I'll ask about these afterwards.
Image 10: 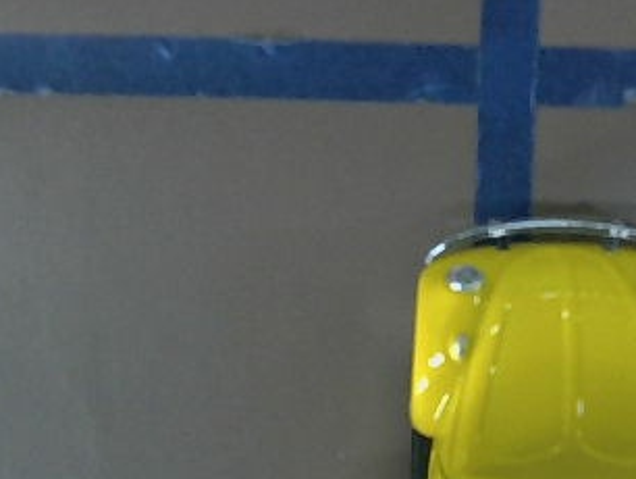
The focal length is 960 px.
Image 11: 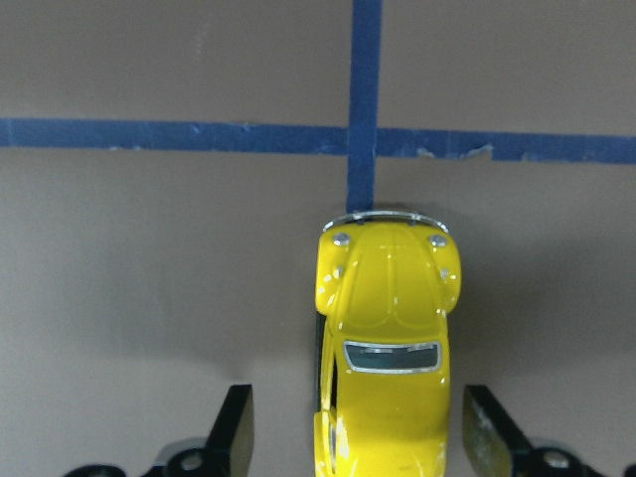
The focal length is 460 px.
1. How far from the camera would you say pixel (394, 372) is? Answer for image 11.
5.5 inches
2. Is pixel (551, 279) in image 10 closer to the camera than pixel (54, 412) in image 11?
yes
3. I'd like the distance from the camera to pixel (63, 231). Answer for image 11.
6.4 inches
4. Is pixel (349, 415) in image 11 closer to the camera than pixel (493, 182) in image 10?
yes
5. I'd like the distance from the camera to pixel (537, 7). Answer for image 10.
6.3 inches
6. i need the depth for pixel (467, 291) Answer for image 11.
6.8 inches
